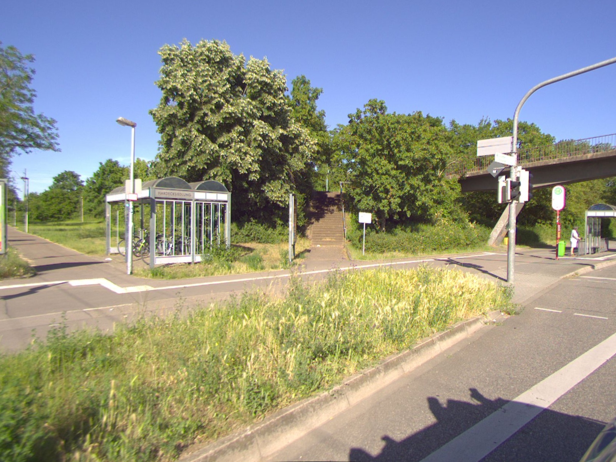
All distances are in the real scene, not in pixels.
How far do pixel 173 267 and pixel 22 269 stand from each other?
12.9 feet

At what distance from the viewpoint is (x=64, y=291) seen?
29.4 ft

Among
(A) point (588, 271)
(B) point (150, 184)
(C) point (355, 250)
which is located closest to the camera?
(B) point (150, 184)

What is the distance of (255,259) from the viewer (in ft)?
46.2

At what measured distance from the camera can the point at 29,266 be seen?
40.8 feet

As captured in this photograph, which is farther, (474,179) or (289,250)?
(474,179)

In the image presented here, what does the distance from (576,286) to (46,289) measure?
1349cm

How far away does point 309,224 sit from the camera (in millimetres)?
25997

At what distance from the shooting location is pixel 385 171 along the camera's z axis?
18.6 m

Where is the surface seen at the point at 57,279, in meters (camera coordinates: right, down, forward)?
(-6.70, 1.24, 10.51)

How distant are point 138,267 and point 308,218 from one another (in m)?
15.1

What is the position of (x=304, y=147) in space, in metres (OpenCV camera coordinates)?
(-0.17, -4.37, 20.78)

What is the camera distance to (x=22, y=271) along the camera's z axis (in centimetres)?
1068

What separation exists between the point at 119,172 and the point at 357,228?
5328 cm

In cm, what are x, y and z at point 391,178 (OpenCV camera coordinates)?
(386, -233, 1748)

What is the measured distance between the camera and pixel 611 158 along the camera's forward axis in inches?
861

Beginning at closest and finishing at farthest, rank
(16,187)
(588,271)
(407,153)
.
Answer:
(588,271)
(407,153)
(16,187)

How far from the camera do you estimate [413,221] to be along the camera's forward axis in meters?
20.9

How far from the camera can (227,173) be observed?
698 inches

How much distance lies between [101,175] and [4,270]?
59791mm

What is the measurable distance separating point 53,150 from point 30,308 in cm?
2274

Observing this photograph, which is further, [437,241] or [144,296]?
[437,241]

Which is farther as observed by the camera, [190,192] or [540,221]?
[540,221]
